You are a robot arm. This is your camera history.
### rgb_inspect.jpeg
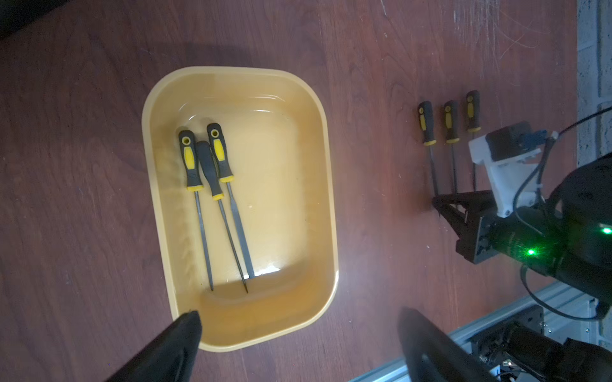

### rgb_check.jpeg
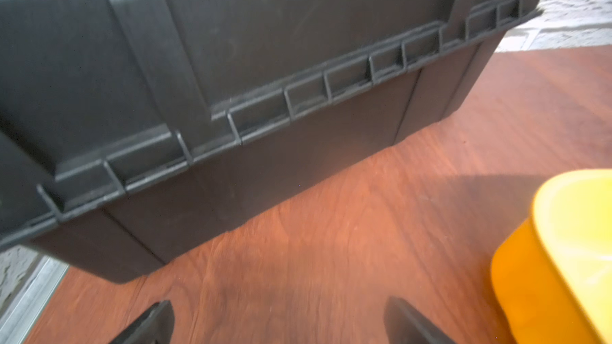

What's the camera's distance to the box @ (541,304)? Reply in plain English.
I'd estimate 10.5 centimeters.

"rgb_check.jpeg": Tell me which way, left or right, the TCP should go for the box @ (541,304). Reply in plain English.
Hmm, right.

